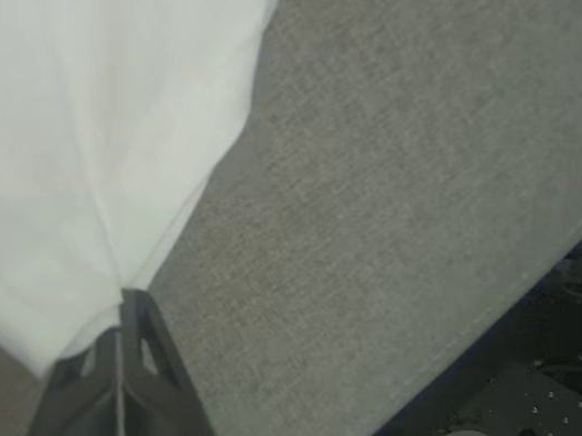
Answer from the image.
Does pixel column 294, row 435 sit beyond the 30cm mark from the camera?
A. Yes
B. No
B
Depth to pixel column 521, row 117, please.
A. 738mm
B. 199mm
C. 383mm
B
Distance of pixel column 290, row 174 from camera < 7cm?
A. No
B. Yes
A
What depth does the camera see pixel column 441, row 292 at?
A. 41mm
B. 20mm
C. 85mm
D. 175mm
D
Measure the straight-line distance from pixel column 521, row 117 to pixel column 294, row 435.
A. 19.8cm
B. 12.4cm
B
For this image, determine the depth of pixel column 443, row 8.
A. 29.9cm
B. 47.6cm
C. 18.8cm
C
